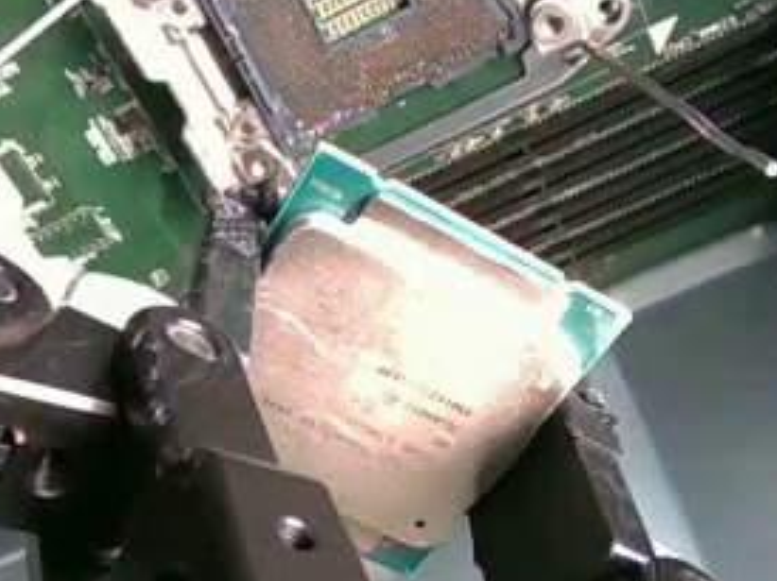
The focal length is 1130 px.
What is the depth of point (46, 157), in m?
0.26
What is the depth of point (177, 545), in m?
0.09
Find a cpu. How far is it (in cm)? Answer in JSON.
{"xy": [415, 384], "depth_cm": 14.3}
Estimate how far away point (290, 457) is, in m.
0.15
